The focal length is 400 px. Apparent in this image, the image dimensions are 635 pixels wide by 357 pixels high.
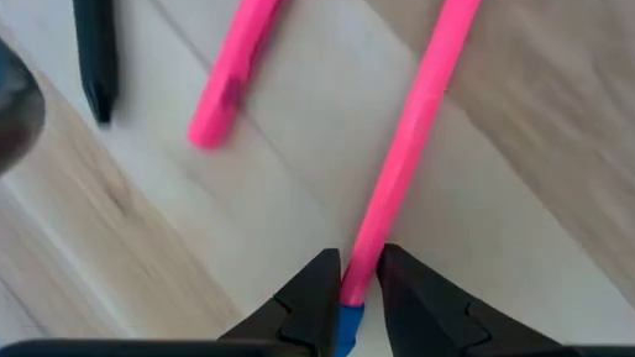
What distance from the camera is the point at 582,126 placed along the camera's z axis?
0.246 feet

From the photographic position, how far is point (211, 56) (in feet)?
0.295

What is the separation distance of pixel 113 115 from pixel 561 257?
0.359 feet

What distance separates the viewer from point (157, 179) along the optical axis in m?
0.103

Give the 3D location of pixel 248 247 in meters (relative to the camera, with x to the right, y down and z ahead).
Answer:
(-0.017, 0.017, 0.100)

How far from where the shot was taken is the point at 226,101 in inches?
3.60

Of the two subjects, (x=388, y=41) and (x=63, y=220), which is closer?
(x=388, y=41)

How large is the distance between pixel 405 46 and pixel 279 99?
2.8cm

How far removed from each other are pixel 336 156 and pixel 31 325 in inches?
4.51

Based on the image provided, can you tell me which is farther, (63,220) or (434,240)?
(63,220)

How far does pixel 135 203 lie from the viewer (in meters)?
0.106

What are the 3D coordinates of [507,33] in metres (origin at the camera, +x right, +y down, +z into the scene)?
(0.035, -0.026, 0.073)

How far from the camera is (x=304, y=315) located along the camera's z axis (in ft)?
0.218

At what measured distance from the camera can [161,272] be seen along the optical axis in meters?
0.109

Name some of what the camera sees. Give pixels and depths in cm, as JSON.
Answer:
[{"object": "long thin pink pencil", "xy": [416, 117], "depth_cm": 8.0}]

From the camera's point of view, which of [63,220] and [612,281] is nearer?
[612,281]

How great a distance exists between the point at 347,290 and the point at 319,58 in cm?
5.3

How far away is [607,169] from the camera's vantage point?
0.252 feet
